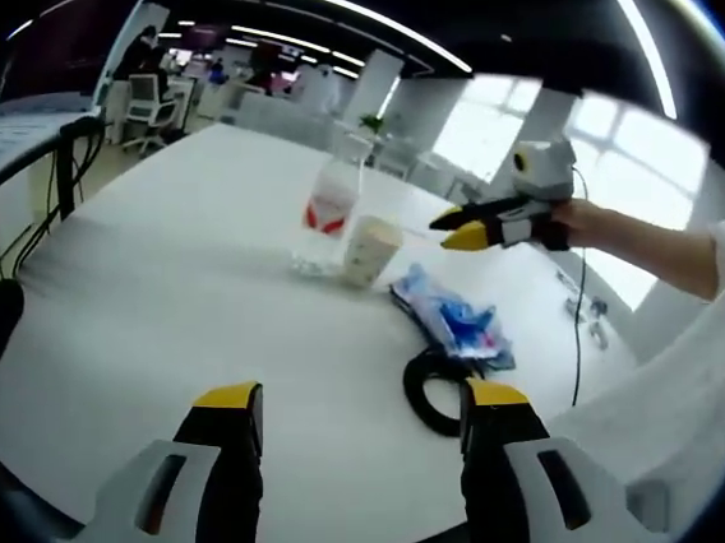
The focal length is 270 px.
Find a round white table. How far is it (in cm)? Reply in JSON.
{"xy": [147, 326], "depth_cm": 18.5}
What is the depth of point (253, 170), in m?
0.573
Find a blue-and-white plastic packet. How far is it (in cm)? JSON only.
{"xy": [451, 320], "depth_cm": 30.7}
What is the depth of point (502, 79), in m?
2.847
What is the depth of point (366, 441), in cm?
19.2
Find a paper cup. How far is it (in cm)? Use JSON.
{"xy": [366, 250], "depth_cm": 33.3}
